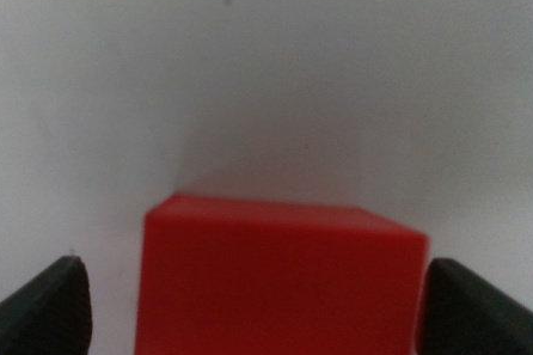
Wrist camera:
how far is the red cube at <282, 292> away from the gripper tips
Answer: around 1.7 cm
